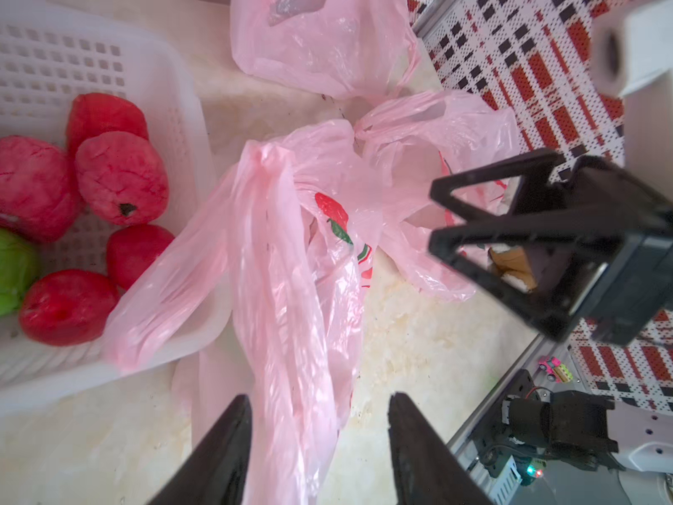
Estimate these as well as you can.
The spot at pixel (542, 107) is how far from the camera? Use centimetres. 61.9 centimetres
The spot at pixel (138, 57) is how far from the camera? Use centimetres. 24.0 centimetres
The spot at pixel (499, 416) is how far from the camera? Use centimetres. 49.0 centimetres
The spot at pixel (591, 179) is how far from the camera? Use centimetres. 16.5 centimetres
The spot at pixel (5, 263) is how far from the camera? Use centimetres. 18.4 centimetres
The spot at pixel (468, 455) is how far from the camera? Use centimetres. 45.0 centimetres
